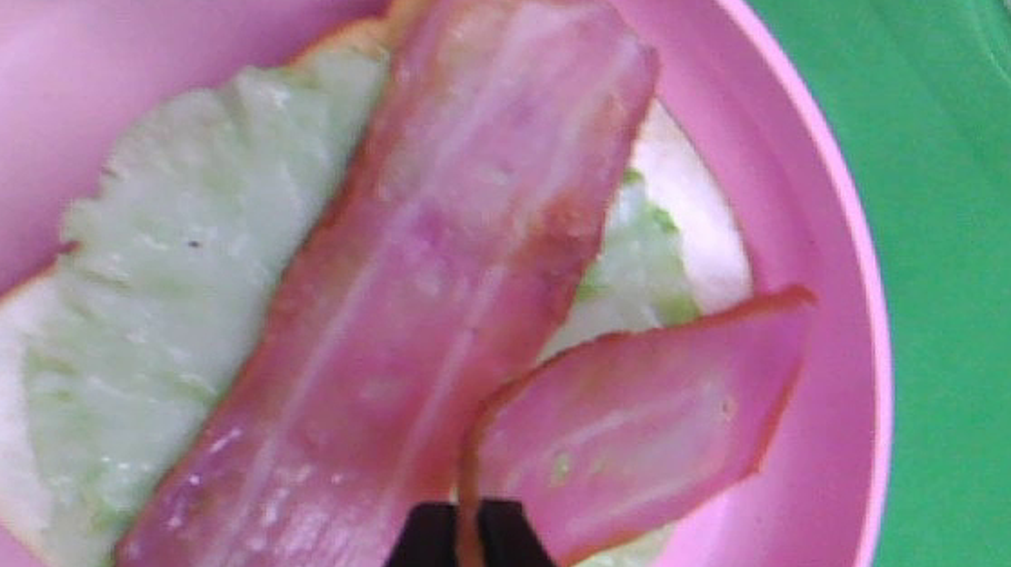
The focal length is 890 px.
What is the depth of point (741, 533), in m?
0.192
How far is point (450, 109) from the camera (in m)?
0.147
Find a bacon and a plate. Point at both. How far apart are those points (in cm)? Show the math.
Bacon: at (430, 288), depth ≈ 14.7 cm
Plate: at (31, 46), depth ≈ 15.3 cm
Offset across the image ≈ 7.9 cm
Depth offset = 15.3 - 14.7 = 0.6 cm
Distance = √(offset across the image² + depth offset²) = √(7.9² + 0.6²) = 7.9 cm
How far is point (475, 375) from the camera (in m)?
0.150
